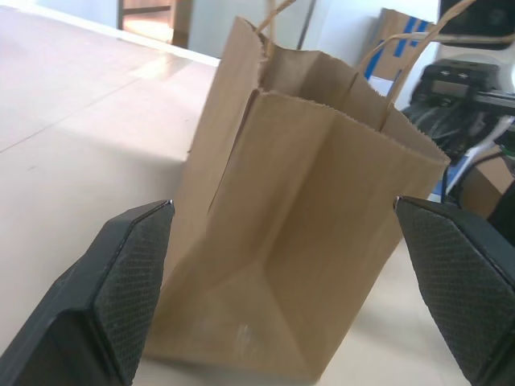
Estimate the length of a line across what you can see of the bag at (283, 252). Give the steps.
Physical span: about 19.8 cm
Edge pixels: (243, 368), (349, 66)
Span in the image = sqrt((349 - 243)^2 + (368 - 66)^2) = 320 px
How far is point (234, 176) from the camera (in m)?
0.122
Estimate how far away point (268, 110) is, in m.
0.109
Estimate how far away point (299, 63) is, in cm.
23.6
